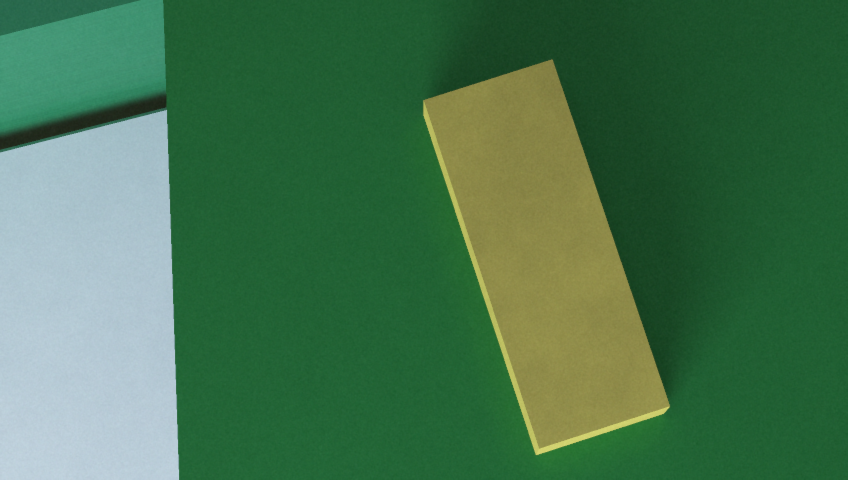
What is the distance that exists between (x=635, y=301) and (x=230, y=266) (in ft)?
0.532

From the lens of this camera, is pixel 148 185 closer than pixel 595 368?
No

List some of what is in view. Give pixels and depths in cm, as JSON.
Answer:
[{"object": "block", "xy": [544, 257], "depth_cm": 115.2}]

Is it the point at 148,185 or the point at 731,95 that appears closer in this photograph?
the point at 731,95

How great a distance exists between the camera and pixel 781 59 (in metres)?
1.195

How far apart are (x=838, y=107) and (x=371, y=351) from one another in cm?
21.2

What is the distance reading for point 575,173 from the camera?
1.157 m

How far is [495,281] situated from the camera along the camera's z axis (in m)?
1.150

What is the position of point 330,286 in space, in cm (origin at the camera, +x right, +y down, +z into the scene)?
(-3.7, 1.9, 117.9)

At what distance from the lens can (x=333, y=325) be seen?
3.861 ft

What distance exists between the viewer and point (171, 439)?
1.658 meters

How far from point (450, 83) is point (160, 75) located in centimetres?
48.9

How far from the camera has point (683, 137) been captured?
3.902 feet

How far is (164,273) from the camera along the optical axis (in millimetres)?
1673

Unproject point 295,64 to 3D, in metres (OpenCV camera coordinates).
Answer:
(-0.052, -0.071, 1.193)

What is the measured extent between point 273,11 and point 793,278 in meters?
0.235

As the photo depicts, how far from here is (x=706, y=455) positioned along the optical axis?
1.169 m
